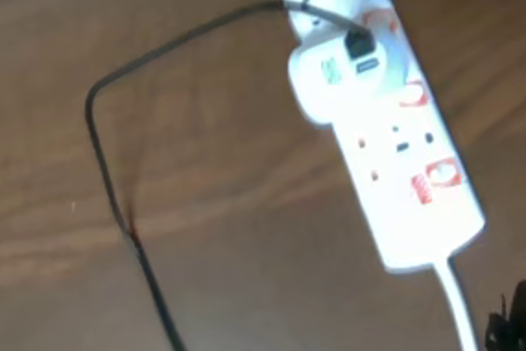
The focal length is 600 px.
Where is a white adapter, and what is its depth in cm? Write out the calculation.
Location: (358, 80)
Endpoints: (373, 234), (472, 190)
Size in the image = sqrt((472 - 373)**2 + (234 - 190)**2) = 108 px
Actual size ~ 6.7 cm
Depth = focal length * actual size / size in the image = 600 * 6.7 / 108 = 37.2 cm
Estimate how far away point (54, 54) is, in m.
0.493
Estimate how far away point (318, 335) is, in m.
0.394
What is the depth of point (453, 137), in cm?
39.7
